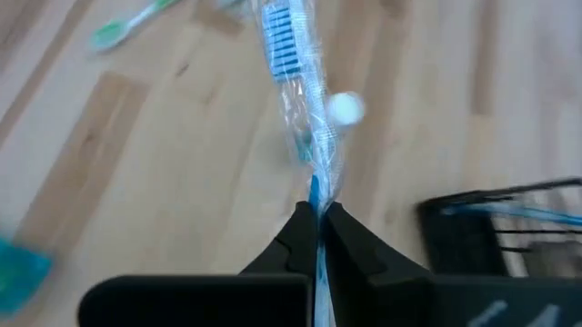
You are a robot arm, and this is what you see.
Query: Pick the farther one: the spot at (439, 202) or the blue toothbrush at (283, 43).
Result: It's the spot at (439, 202).
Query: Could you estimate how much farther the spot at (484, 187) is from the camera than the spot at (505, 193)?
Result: The spot at (484, 187) is farther by 8.3 centimeters.
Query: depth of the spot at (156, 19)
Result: I'd say 25.9 centimeters.
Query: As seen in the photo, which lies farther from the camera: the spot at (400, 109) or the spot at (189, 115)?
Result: The spot at (400, 109) is farther.
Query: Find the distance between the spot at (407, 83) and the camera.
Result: Somewhere near 32.1 centimeters.
